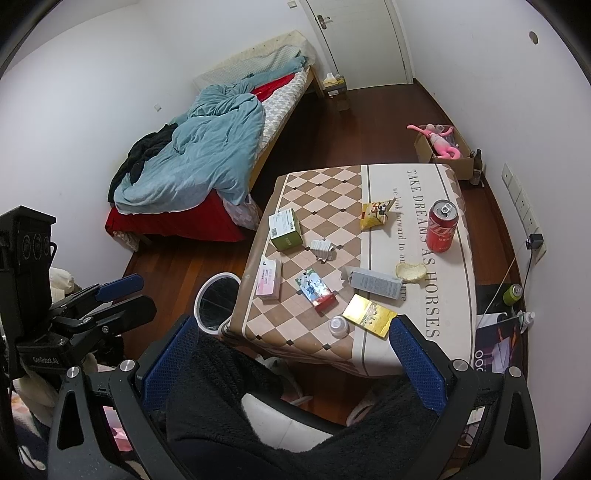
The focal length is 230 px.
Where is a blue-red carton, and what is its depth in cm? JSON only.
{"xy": [316, 290], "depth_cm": 46.8}
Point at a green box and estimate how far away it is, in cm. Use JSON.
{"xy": [284, 233], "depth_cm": 55.7}
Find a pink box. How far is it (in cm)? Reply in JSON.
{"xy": [269, 282], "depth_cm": 52.5}
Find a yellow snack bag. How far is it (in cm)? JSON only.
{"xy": [374, 215], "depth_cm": 50.7}
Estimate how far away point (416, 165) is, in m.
0.587
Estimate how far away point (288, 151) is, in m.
1.713
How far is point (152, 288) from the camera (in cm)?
146.6
